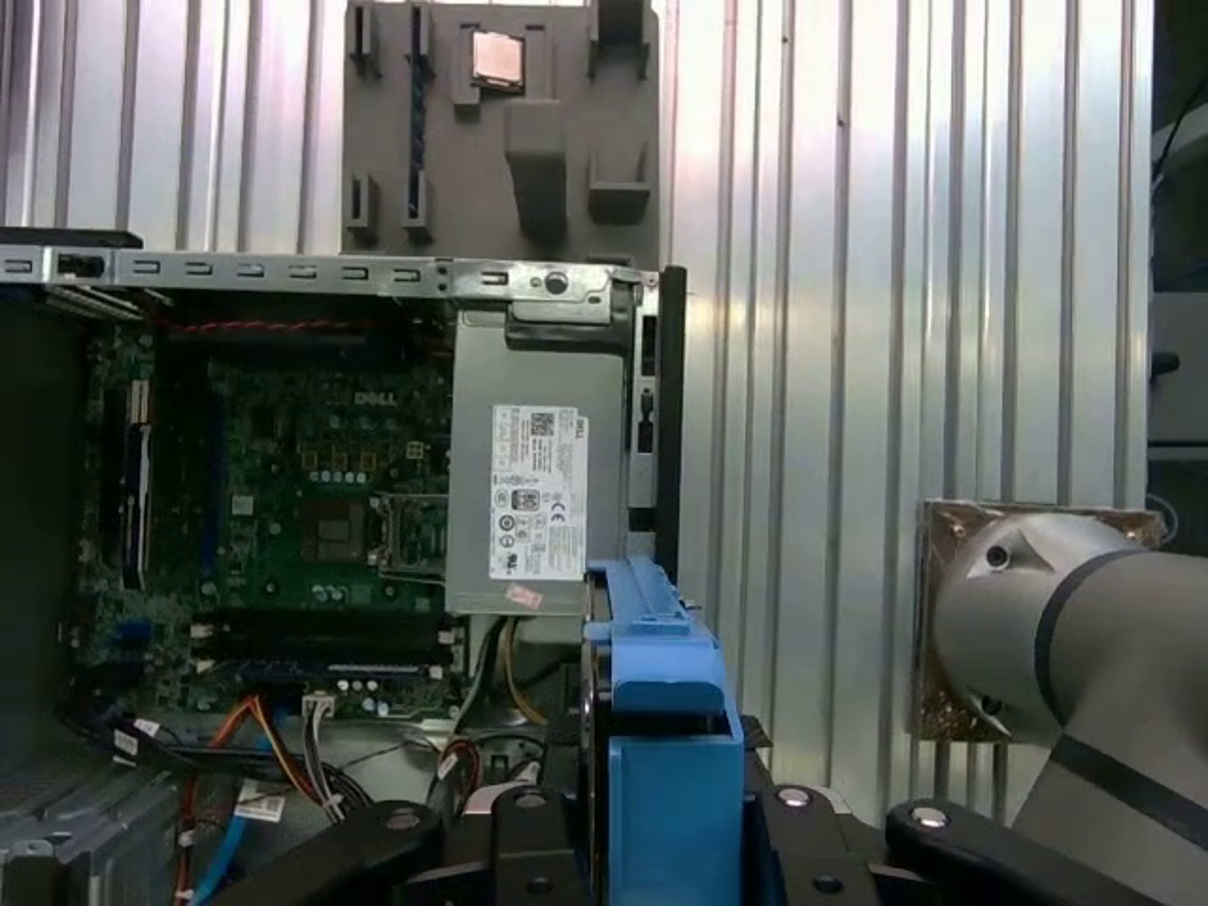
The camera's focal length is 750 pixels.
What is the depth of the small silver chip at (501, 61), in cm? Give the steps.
True span ≈ 3.2 cm
Endpoints: (472, 61), (521, 61)
Apparent span = 521 − 472 = 49 px
Depth = focal length × true span ÷ apparent span = 750 × 3.2 ÷ 49 = 49.0 cm
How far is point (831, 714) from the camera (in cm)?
49.9
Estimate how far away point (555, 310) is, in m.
0.326
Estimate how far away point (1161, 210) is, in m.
1.365
